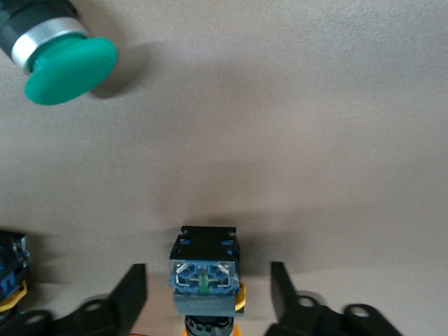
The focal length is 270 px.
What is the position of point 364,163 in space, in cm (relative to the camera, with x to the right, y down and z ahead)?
(6.9, -0.4, 13.6)

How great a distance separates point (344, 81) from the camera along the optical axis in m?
0.12

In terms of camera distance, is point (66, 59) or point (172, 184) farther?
point (172, 184)

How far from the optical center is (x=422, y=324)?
17.8 cm

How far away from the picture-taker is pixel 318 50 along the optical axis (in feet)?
0.38

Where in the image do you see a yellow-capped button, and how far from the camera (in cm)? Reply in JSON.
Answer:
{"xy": [204, 270], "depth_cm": 13.5}

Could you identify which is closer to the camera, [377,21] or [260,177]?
[377,21]

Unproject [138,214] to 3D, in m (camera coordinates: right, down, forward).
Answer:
(-0.050, 0.025, 0.156)

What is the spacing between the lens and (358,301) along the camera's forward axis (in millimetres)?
173

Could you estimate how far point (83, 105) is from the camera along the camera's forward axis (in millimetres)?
132

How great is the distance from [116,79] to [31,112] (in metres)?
0.05

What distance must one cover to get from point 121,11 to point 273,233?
0.438 feet

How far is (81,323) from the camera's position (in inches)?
3.92

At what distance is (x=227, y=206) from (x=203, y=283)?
0.138ft

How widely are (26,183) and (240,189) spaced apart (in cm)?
12.0

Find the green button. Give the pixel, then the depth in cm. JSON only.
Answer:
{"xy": [66, 60], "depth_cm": 9.6}

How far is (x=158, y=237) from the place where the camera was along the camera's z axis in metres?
0.16

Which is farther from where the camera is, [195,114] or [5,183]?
[5,183]

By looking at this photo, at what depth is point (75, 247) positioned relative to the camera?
0.17m
